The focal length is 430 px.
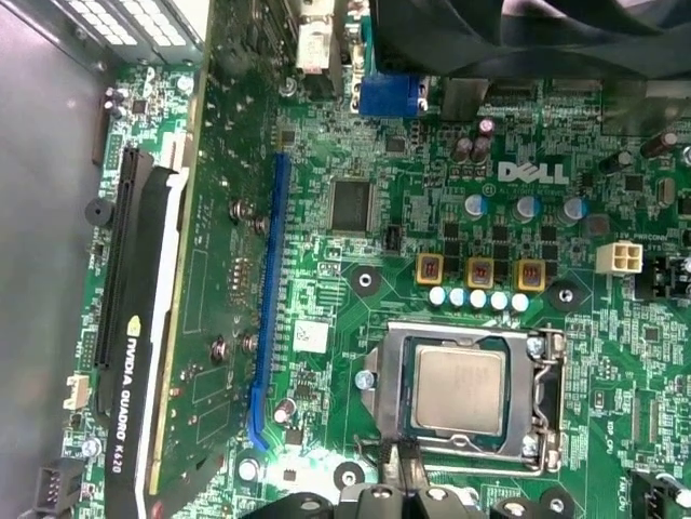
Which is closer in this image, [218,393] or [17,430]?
[218,393]

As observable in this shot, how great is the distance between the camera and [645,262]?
0.508ft

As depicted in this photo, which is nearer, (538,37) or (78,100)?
(538,37)

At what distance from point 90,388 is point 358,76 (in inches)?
6.47

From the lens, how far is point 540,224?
162 mm

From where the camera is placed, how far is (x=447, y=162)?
167 mm

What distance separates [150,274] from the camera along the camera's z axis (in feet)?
0.327

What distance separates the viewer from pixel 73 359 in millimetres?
171

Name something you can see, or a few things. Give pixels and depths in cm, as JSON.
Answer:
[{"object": "cpu", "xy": [459, 390], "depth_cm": 15.5}, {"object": "graphics card", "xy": [135, 357], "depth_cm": 9.9}, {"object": "motherboard", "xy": [357, 270], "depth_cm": 16.7}]

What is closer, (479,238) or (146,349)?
(146,349)

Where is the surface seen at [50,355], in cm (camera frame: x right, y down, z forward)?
(-11.6, 3.6, 16.6)

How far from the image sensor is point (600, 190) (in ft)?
0.530

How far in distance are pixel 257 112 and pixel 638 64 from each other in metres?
0.107

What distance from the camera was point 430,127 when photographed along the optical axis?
16.9cm

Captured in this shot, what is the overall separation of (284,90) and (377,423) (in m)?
0.136

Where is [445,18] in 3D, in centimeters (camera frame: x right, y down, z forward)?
(2.4, -6.0, 10.4)

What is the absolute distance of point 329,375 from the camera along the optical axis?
0.165 meters

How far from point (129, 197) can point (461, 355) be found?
0.140 m
